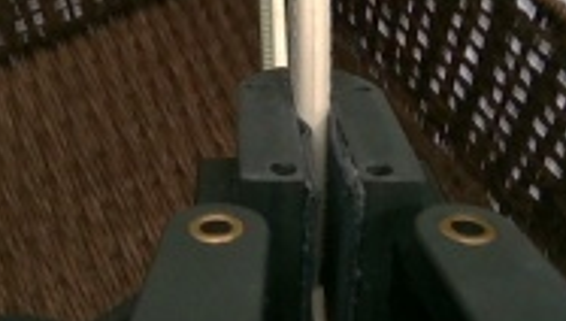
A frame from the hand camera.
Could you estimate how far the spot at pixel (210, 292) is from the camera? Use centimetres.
6.4 cm
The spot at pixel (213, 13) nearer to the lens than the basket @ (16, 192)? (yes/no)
no
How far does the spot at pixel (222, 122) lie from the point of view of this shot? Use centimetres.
33.2 cm
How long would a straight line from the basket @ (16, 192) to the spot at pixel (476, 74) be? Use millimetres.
215 mm
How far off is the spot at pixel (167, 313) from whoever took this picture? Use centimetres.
6.1 cm
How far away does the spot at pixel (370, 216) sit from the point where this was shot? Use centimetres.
8.1 cm
